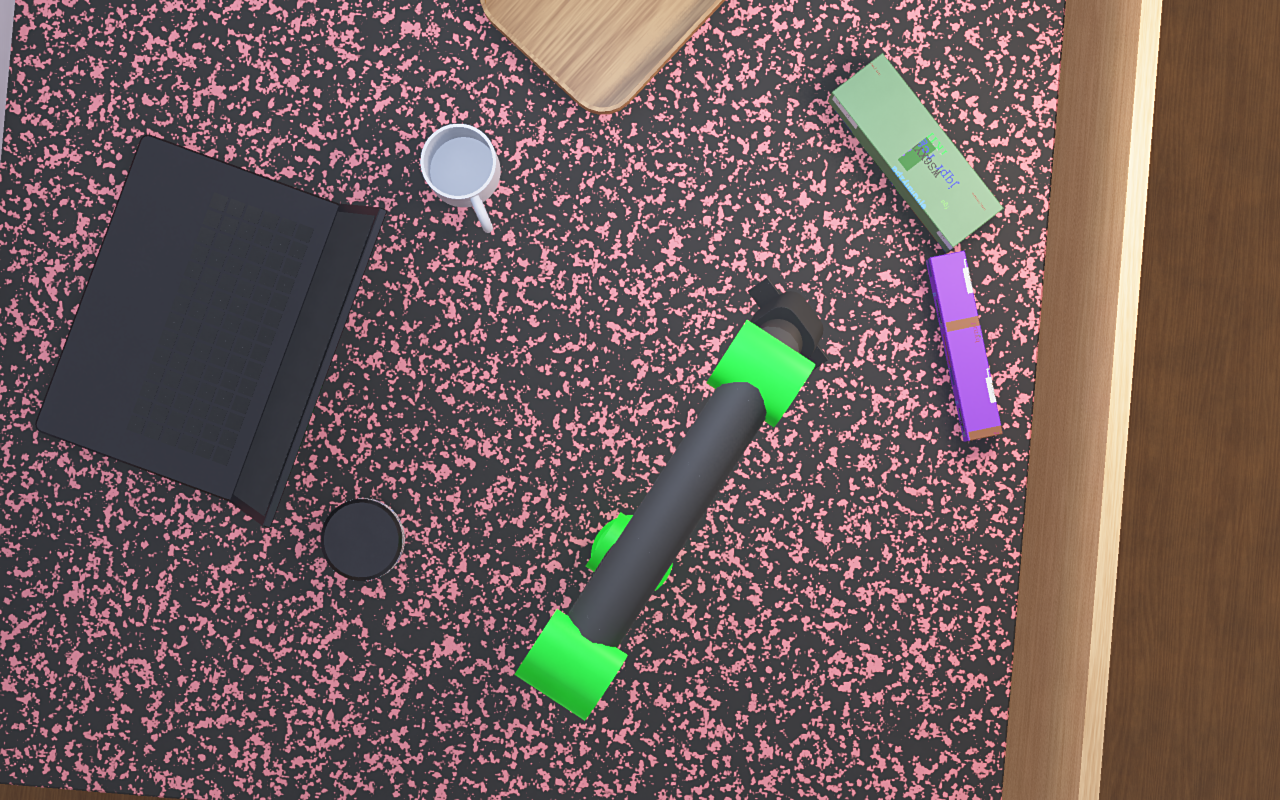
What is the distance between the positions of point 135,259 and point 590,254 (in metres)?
0.47

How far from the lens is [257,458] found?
292.1 cm

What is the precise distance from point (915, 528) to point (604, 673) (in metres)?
0.71

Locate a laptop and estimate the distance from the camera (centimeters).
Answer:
[209, 325], 298.5 centimeters

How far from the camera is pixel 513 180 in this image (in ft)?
9.85

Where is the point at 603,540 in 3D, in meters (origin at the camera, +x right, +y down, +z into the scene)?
(-0.036, 0.140, 2.864)

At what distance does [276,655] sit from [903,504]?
2.205ft

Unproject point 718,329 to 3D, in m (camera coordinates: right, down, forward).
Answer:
(0.082, -0.074, 2.996)

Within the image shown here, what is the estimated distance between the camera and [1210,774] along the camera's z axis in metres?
3.73

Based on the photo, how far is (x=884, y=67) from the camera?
2931 mm

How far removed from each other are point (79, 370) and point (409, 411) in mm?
345

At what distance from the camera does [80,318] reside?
298.5cm

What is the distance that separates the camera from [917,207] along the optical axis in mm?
2953

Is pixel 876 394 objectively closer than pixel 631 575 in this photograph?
No

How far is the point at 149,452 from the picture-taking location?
2982 mm

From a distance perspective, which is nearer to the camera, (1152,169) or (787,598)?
(787,598)

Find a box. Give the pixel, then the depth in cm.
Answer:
(914, 153), 292.9 cm

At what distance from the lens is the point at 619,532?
2869 millimetres

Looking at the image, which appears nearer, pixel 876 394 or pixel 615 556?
pixel 615 556
